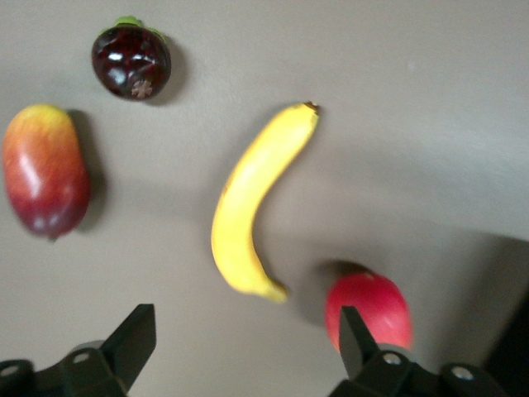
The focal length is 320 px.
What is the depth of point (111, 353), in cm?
11.4
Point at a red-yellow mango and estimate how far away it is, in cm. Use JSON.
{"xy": [44, 170], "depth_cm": 26.8}
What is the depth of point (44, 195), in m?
0.27
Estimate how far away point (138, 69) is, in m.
0.25
